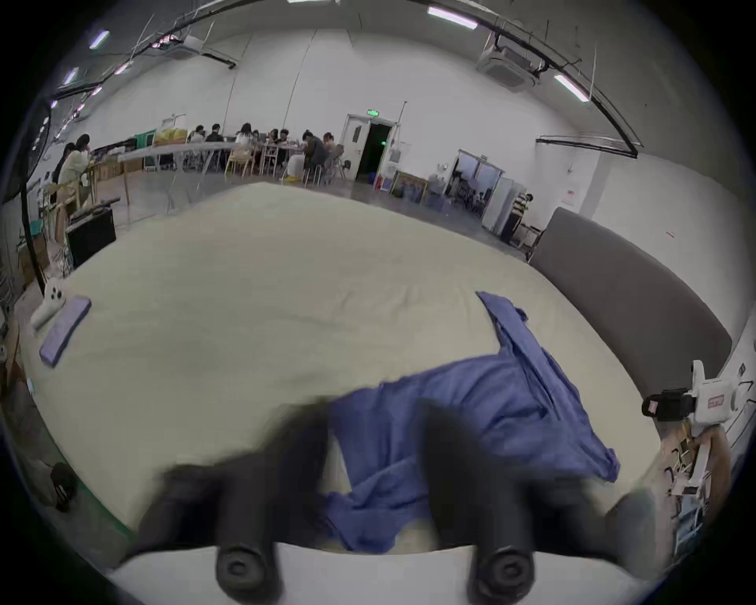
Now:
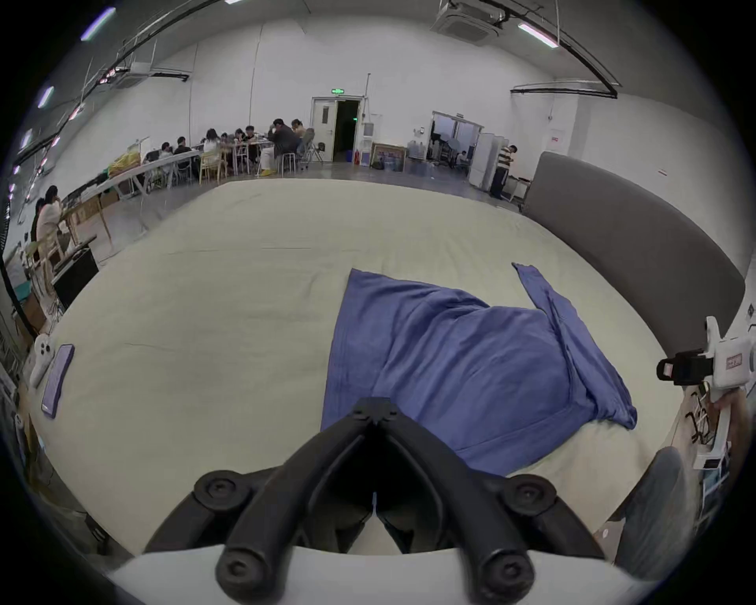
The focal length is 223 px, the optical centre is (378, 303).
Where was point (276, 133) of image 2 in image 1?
[307, 144]
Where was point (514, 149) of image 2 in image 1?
[530, 198]
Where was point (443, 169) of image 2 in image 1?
[459, 207]
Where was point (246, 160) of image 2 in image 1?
[273, 162]
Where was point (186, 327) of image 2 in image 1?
[224, 312]
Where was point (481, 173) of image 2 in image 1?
[495, 216]
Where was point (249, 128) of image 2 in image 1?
[284, 131]
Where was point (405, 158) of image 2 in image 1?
[425, 190]
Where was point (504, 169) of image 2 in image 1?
[517, 216]
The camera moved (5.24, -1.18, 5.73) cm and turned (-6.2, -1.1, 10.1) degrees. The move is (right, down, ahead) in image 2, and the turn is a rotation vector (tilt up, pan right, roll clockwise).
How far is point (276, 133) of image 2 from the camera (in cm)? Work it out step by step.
Match in image 1: (307, 144)
Lens distortion: too large to triangulate
Depth by eye ~ 325.2 cm
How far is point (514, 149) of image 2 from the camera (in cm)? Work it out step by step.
Match in image 1: (530, 198)
Lens distortion: too large to triangulate
Depth by eye ~ 435.6 cm
